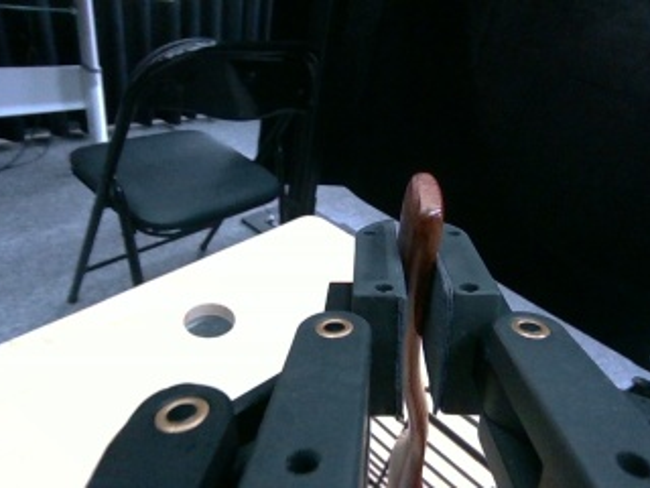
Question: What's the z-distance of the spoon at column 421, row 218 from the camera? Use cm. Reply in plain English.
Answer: 8.6 cm from the camera.

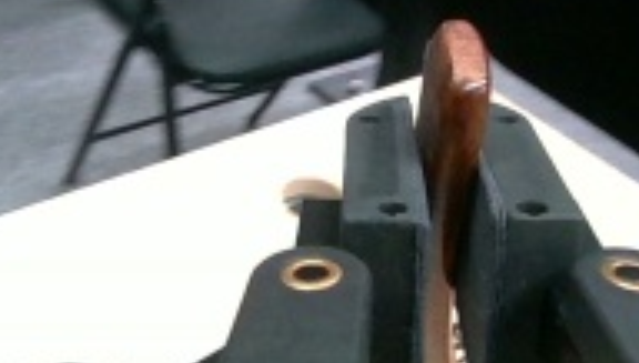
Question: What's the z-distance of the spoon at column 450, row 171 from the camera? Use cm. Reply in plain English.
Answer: 8.9 cm from the camera.

